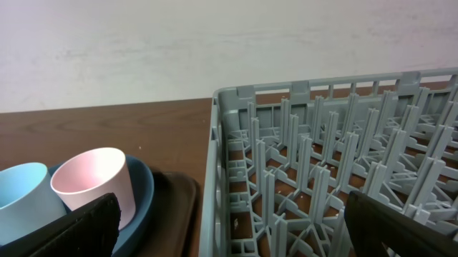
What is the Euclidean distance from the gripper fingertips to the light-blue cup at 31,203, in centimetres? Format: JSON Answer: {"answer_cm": 24.0}
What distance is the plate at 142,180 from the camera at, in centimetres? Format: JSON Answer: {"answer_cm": 31.2}
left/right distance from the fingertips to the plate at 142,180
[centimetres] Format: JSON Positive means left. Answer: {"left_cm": 11.6}
